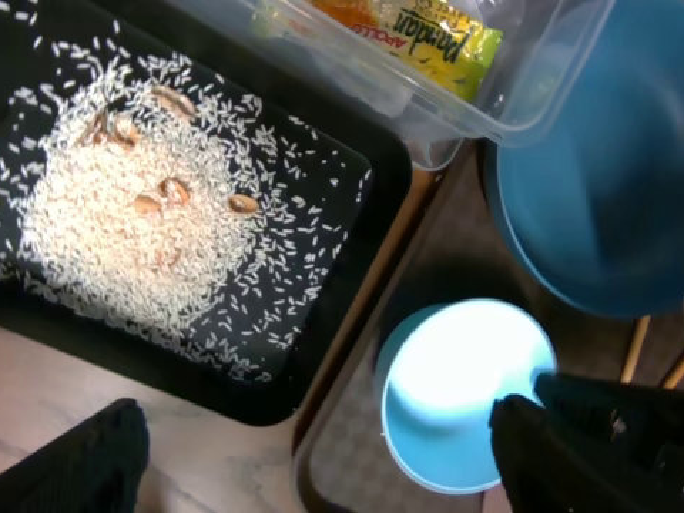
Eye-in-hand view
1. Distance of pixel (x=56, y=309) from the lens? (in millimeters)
265
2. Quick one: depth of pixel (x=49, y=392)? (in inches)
10.7
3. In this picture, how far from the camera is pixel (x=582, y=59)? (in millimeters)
223
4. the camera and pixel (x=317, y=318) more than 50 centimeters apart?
no
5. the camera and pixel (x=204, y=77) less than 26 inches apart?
yes
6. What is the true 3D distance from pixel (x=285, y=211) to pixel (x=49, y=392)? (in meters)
0.183
